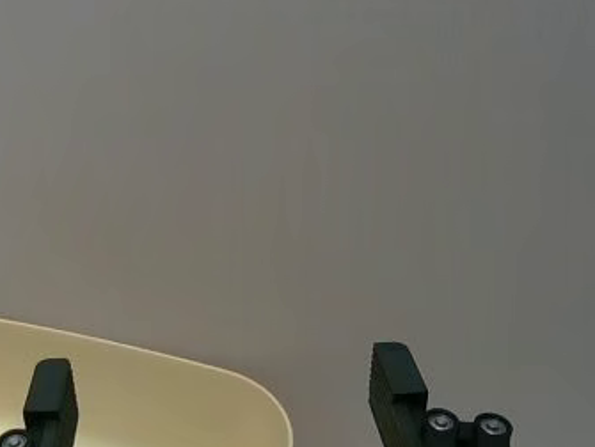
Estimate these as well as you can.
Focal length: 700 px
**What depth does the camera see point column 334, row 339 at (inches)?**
Its depth is about 13.4 in.

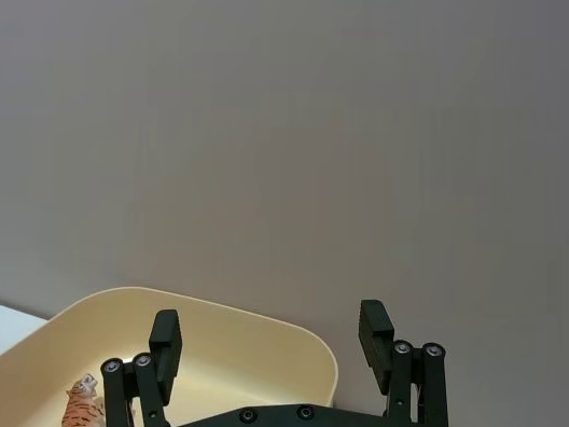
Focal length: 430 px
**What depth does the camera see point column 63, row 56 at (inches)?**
Its depth is about 12.8 in.

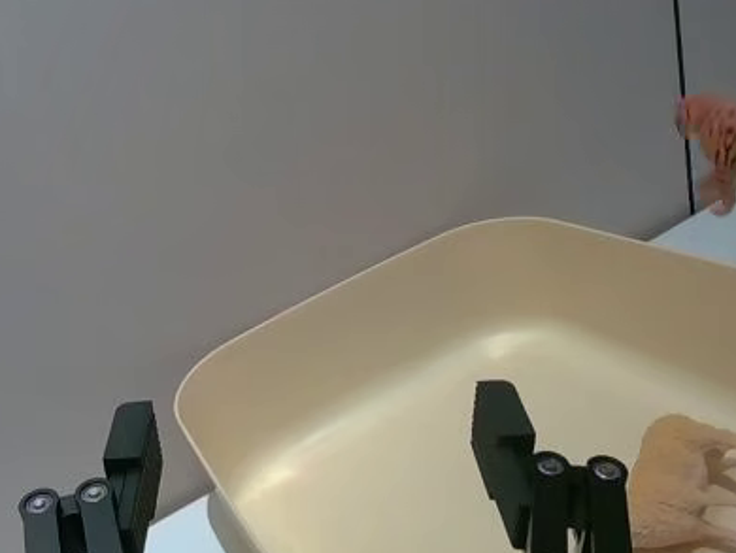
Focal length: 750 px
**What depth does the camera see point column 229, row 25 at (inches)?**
Its depth is about 14.2 in.

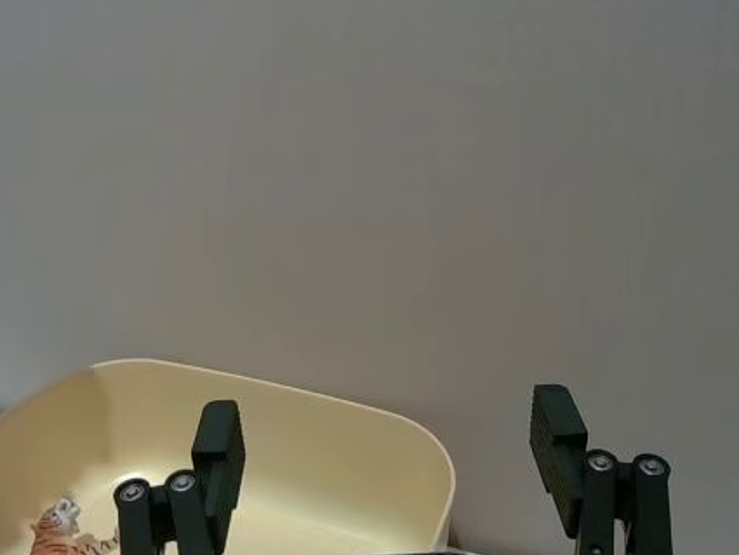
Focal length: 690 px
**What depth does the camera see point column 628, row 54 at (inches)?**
Its depth is about 9.8 in.

